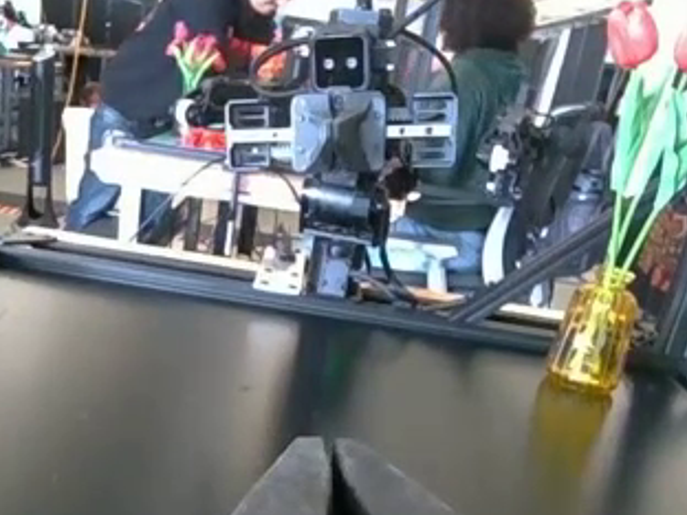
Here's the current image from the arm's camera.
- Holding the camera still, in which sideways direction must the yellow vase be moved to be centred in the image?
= left
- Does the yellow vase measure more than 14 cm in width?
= No
